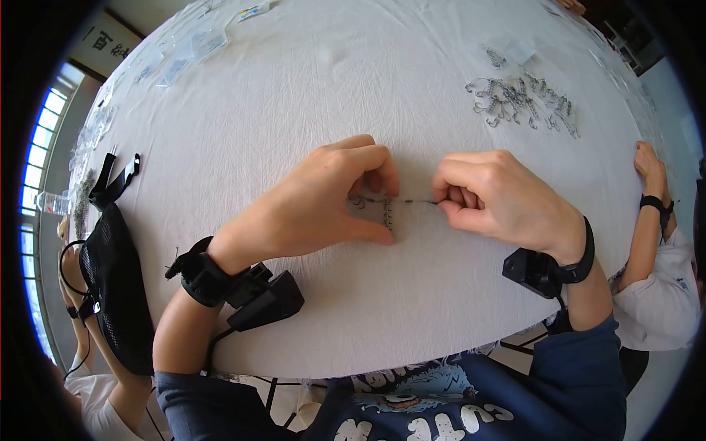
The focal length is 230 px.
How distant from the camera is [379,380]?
314 millimetres

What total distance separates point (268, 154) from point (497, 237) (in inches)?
8.45

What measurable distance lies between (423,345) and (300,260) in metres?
0.135

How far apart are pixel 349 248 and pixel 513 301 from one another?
17.2 cm

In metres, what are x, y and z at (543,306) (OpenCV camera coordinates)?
(0.194, 0.084, 0.182)

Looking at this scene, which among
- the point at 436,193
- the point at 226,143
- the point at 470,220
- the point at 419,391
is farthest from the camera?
the point at 419,391

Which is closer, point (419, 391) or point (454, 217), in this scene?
point (454, 217)

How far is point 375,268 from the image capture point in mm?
189

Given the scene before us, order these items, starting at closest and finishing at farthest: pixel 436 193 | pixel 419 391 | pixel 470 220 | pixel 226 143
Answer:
pixel 470 220 < pixel 436 193 < pixel 226 143 < pixel 419 391

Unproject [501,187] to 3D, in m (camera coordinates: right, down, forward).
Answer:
(0.082, -0.026, 0.120)

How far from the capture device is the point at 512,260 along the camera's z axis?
0.564 ft

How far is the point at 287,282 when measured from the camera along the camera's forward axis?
16.2cm

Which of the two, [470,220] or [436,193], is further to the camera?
[436,193]

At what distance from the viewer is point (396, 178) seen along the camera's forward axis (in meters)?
0.175

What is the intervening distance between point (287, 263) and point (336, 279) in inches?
1.83

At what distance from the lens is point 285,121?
7.92 inches

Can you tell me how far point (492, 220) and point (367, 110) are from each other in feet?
0.503

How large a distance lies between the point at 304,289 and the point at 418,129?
0.595 feet

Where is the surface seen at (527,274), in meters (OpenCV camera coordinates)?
(0.136, 0.038, 0.154)

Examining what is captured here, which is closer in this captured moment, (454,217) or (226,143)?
(454,217)

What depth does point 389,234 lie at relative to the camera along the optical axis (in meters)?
0.178

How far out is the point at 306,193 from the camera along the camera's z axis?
0.127 metres

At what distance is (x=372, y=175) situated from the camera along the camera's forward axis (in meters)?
0.190
